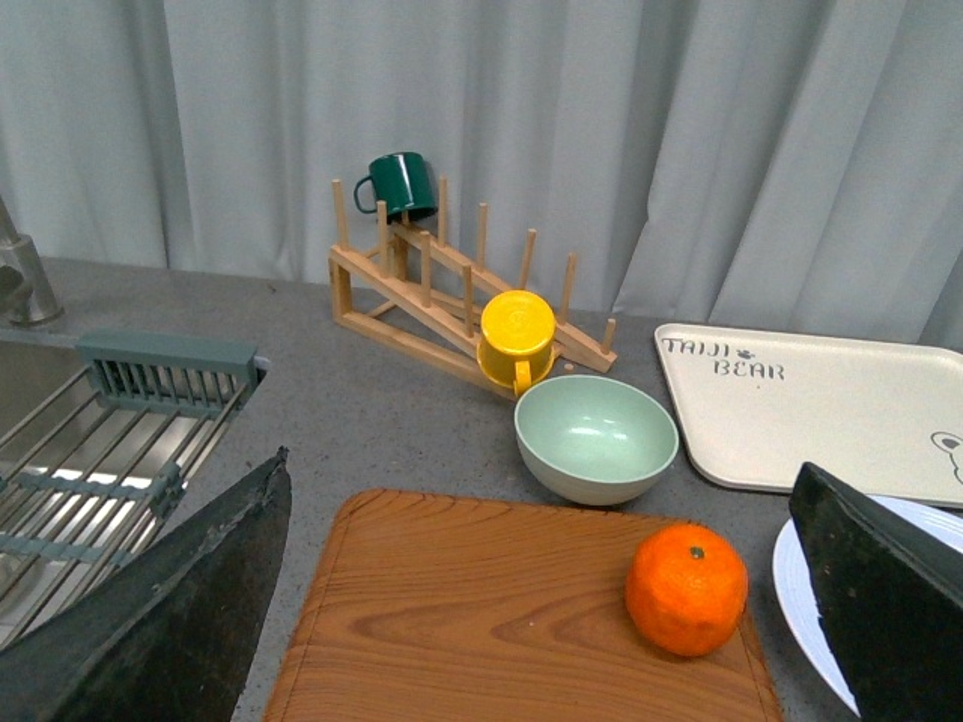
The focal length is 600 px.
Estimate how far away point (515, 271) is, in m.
0.779
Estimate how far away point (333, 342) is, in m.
0.707
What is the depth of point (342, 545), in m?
0.447
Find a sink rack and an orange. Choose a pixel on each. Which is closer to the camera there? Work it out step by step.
Sink rack: at (106, 452), depth ≈ 62.3 cm
Orange: at (688, 588), depth ≈ 35.8 cm
Compare the depths: 35.8 < 62.3
Closer: orange
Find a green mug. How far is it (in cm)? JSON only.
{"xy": [402, 185], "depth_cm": 70.3}
